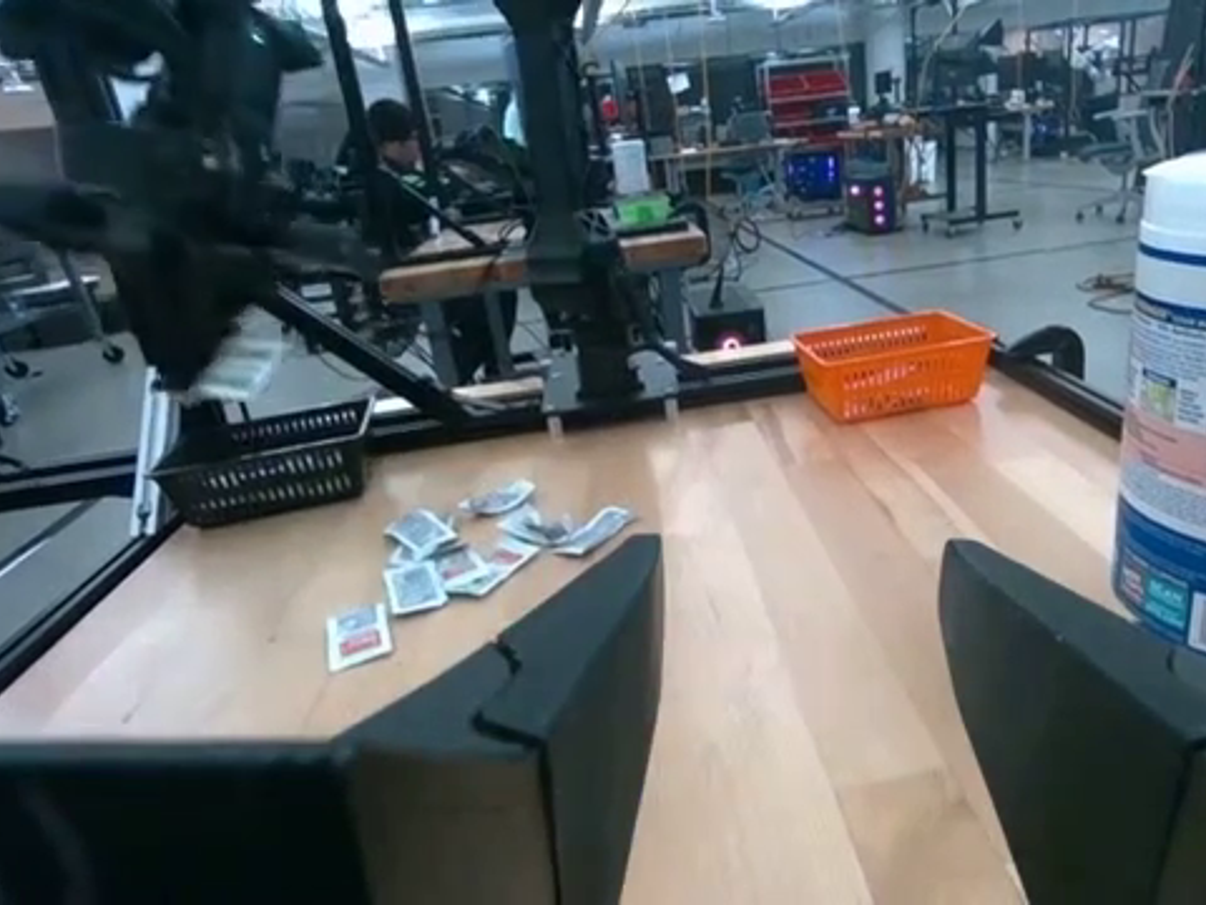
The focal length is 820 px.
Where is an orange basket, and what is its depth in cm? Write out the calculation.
Pixel: (893, 365)
Edge pixels: (805, 381), (991, 350)
Apparent size = sqrt((991 - 805)^2 + (381 - 350)^2) = 189 px
True size: about 15.5 cm
Depth = focal length * true size / apparent size = 820 * 15.5 / 189 = 67.2 cm
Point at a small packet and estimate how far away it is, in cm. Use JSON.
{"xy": [358, 629], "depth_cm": 45.7}
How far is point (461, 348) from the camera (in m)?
1.907
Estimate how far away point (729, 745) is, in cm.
34.1
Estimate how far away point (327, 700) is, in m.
0.400
